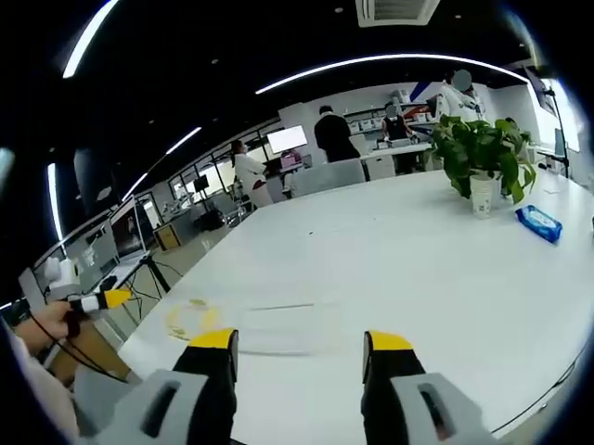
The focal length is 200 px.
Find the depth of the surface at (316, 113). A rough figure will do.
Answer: ~397 centimetres.
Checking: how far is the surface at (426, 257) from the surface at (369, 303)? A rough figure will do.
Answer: ~17 centimetres.
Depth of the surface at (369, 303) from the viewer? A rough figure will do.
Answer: ~30 centimetres.
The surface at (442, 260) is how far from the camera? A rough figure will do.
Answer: ~32 centimetres.
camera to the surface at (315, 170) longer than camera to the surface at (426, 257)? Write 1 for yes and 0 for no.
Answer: 1
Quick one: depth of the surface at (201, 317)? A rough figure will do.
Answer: ~40 centimetres.
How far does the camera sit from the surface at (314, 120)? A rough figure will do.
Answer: ~401 centimetres.
